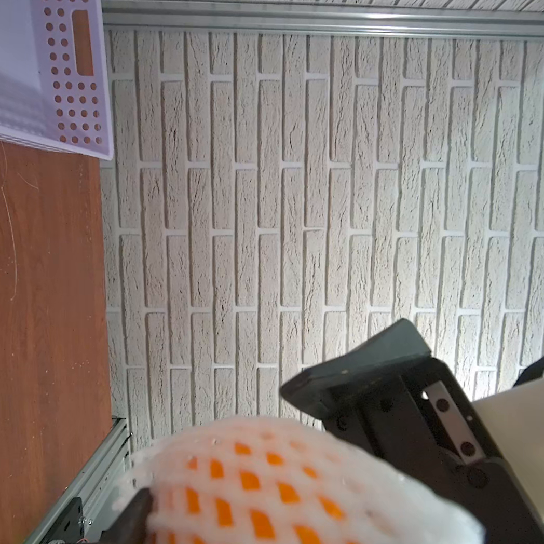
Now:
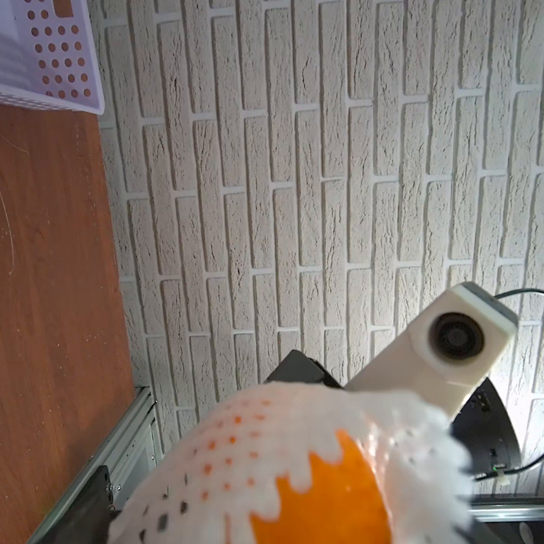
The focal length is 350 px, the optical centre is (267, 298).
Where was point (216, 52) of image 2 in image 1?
[214, 111]
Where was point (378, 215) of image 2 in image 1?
[353, 264]
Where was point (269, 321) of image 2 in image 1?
[249, 356]
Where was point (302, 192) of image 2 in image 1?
[286, 239]
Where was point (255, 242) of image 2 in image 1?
[239, 281]
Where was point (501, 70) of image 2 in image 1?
[458, 148]
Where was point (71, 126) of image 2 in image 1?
[76, 166]
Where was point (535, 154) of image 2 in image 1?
[488, 221]
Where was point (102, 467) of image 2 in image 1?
[76, 499]
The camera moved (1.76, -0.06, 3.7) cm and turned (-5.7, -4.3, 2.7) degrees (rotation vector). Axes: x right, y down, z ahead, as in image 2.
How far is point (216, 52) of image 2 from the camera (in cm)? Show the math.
Match in image 1: (214, 111)
Lens distortion: small, but non-square pixels can throw off triangulation
Depth ≈ 58.2 cm
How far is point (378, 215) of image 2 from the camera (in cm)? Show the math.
Match in image 1: (353, 264)
Lens distortion: small
With the camera's turn undone = (353, 264) rotated by (5.7, 4.3, -2.7) degrees = (380, 222)
Disparity in y = 222 - 215 = 7 px, too small to triangulate
Depth ≈ 63.0 cm
